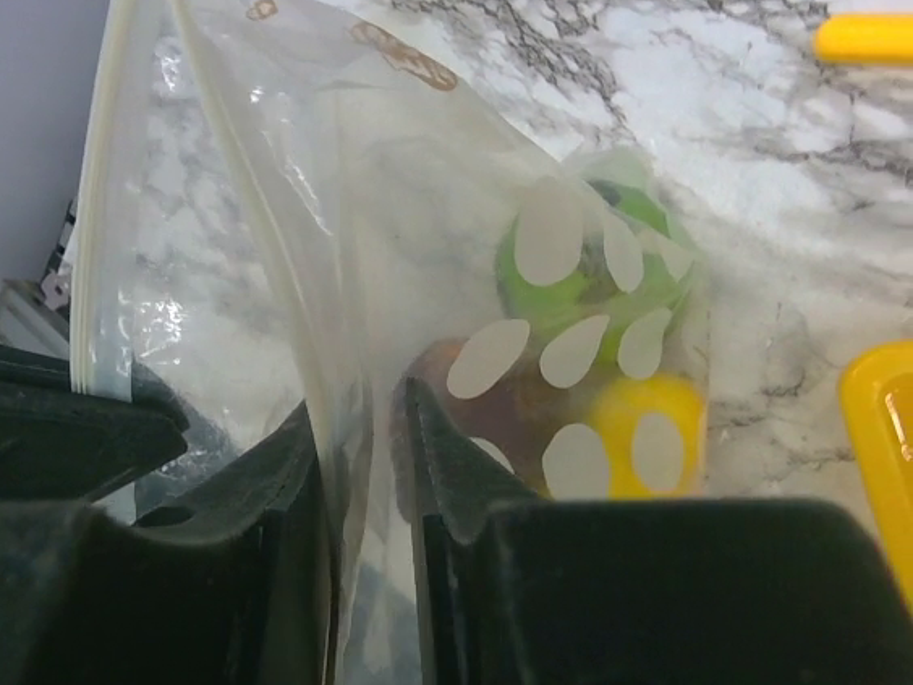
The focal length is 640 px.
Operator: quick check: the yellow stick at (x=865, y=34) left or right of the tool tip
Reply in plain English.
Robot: The side of the gripper that the yellow stick at (x=865, y=34) is on is the right.
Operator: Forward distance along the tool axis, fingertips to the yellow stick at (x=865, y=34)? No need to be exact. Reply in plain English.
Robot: In the pointing direction, the distance still to close between the jaws and the yellow stick at (x=865, y=34) is 0.16 metres.
